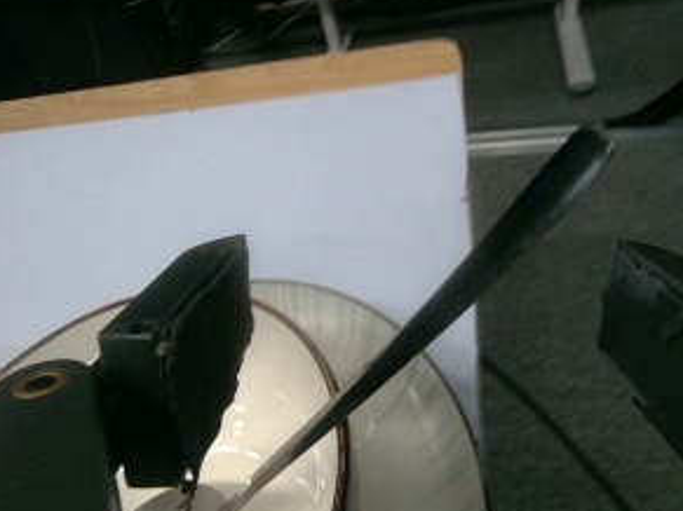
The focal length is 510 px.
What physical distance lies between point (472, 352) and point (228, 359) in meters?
0.138

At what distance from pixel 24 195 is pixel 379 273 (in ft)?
0.888

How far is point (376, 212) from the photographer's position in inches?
10.71

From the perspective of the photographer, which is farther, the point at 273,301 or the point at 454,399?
the point at 273,301

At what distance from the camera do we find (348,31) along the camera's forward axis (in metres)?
1.826

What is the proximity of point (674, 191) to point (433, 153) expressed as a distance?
1.002m

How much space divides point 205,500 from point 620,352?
15.6 centimetres

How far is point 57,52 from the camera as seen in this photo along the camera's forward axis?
1.410 metres

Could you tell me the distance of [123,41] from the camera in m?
1.502

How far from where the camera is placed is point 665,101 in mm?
1127

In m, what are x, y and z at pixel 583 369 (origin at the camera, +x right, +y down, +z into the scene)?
(0.412, 0.194, 0.845)

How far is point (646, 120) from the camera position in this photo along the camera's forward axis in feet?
3.857

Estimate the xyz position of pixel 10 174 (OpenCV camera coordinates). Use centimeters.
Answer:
(-24.2, -6.0, 38.8)

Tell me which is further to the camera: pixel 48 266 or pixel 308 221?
pixel 48 266

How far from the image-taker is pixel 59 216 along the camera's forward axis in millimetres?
338

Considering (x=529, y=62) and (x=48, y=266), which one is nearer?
(x=48, y=266)

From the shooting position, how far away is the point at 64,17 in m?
1.370
